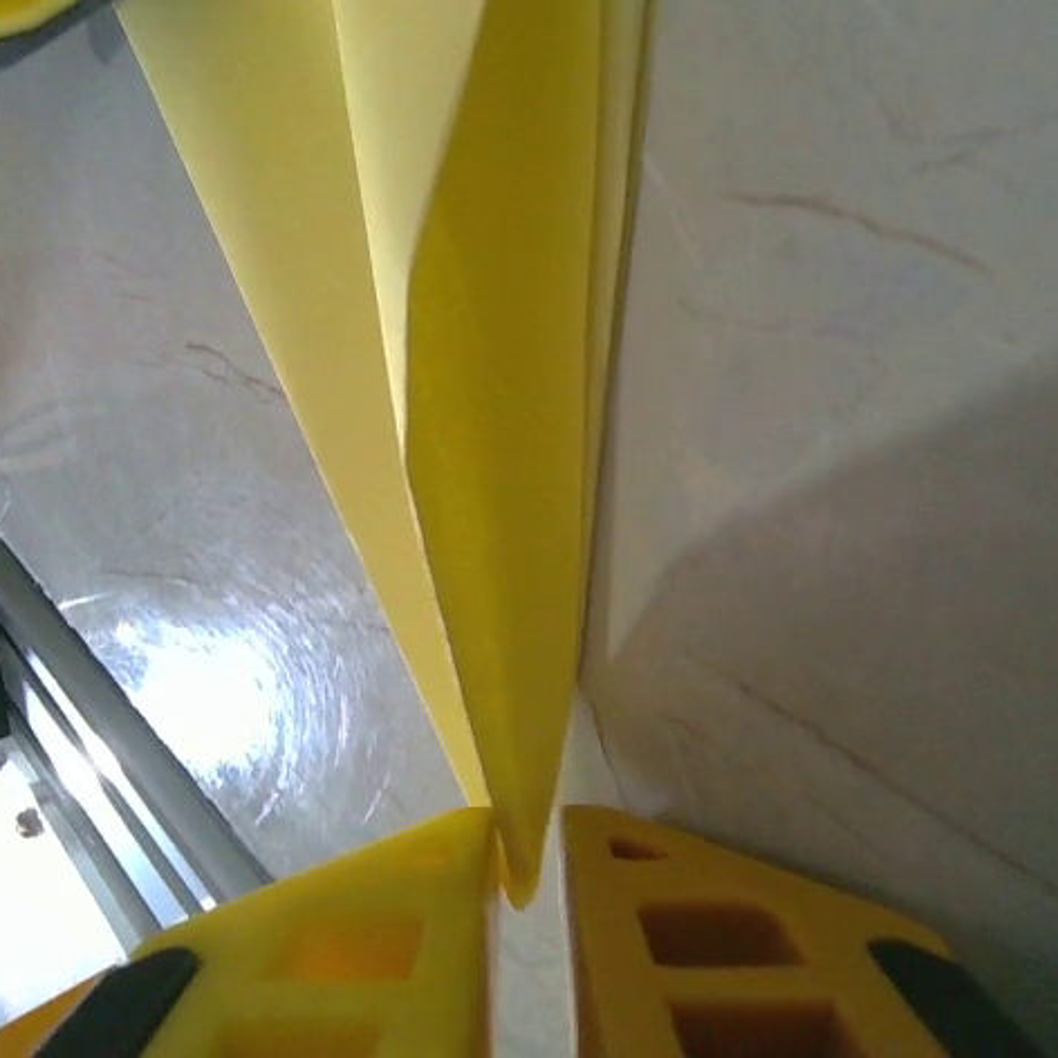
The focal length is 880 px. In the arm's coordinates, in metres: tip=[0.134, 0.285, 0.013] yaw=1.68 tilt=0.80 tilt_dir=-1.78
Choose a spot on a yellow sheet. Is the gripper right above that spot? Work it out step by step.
Yellow sheet: at (406, 151)
Going straight down, the gripper lands at: (559, 836)
Offset right in the picture ≈ -0.010 m
Offset up in the picture ≈ 0.071 m
Picture right, in the arm's axes = (cos(yaw), sin(yaw)) = (cos(1.68), sin(1.68)) = (-0.109, 0.994)
Picture up, in the arm's axes = (-sin(yaw), cos(yaw)) = (-0.994, -0.109)
Move = offset right * picture right + offset up * picture up = -0.010 * (-0.109, 0.994) + 0.071 * (-0.994, -0.109) = (-0.069, -0.018) m
Target = tip + move = (0.134, 0.285) + (-0.069, -0.018) = (0.065, 0.267) m
Length of the move = sqrt((-0.069)^2 + (-0.018)^2) = 0.071 m
Lined up (within 0.02 m)? 0.071 >= 0.02, so no
